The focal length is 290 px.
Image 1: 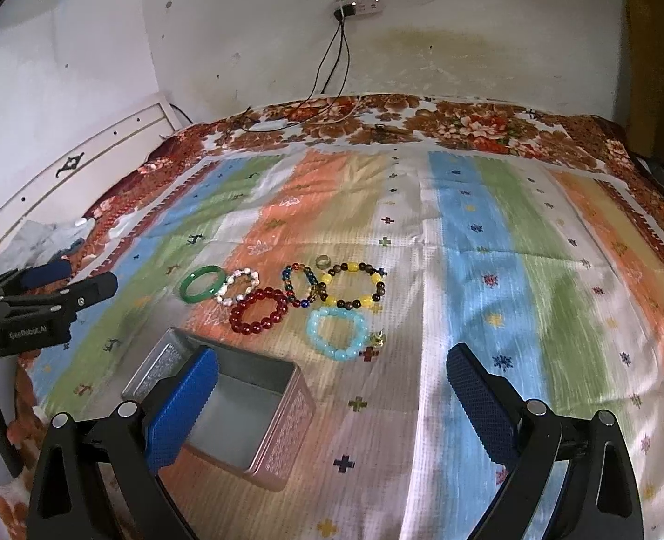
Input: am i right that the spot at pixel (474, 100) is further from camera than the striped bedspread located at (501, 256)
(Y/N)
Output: Y
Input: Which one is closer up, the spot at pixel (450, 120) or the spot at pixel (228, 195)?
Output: The spot at pixel (228, 195)
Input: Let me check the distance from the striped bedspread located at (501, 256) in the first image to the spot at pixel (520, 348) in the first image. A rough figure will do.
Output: 147 mm
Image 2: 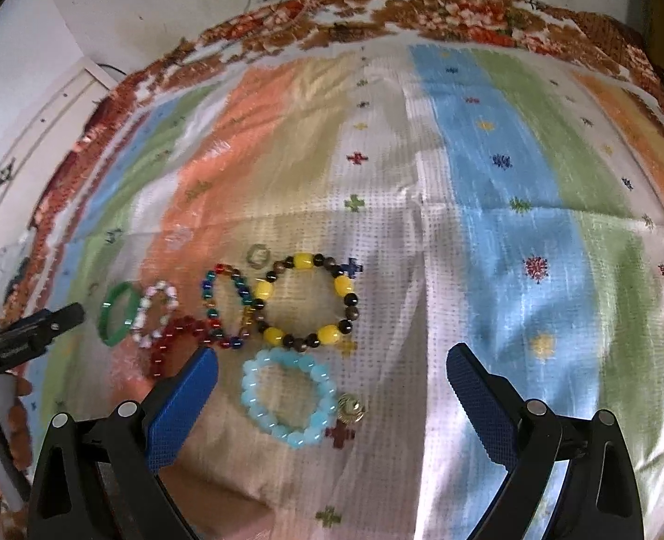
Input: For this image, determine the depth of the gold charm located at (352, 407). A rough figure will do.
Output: 162 mm
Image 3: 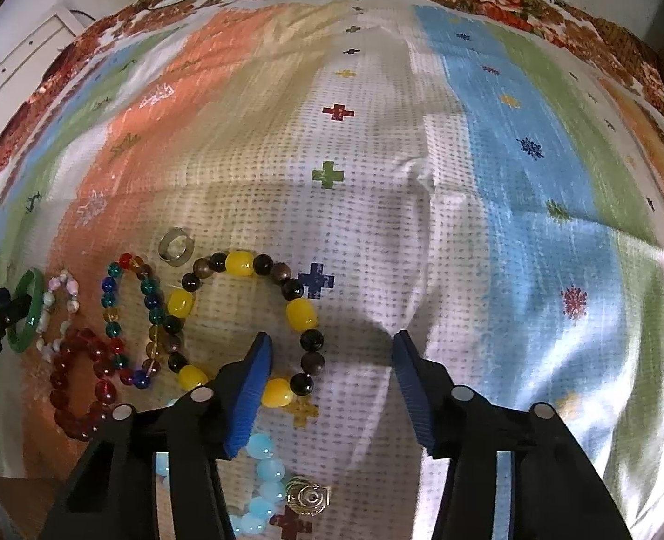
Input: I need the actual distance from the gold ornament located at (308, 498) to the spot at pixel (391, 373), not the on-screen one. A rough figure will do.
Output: 66 mm
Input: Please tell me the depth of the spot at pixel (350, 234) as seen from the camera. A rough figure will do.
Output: 133 mm
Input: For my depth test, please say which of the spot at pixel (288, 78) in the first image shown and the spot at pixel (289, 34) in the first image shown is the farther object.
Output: The spot at pixel (288, 78) in the first image shown
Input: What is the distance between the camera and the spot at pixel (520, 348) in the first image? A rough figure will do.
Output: 243 mm
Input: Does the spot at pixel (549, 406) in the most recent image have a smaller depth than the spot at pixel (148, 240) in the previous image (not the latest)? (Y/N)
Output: Y
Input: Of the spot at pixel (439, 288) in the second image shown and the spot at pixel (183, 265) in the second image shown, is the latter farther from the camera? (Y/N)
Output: Y
